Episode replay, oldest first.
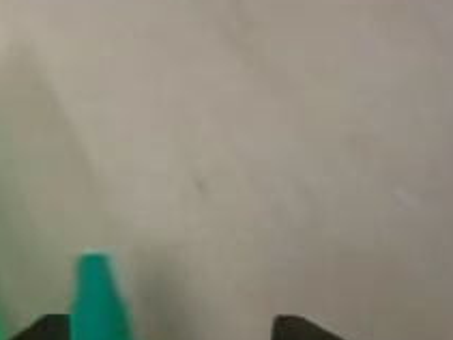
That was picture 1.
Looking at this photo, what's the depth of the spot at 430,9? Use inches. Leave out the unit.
4.9
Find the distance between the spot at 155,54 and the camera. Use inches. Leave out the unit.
5.7
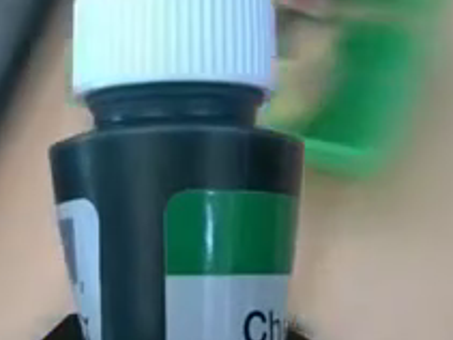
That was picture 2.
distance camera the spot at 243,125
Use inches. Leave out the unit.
3.2
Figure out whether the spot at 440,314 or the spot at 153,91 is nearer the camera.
spot at 153,91
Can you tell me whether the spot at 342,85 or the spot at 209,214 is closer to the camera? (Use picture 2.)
spot at 209,214
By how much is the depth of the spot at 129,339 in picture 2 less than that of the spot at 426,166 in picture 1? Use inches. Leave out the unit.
1.9
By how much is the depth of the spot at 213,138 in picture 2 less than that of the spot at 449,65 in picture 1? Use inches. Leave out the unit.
1.7
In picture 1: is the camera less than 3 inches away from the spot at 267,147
nope
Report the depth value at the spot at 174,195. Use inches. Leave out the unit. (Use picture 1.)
5.6
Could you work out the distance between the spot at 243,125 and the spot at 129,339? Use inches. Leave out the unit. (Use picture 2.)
1.1
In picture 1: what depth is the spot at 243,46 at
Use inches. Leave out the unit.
5.4
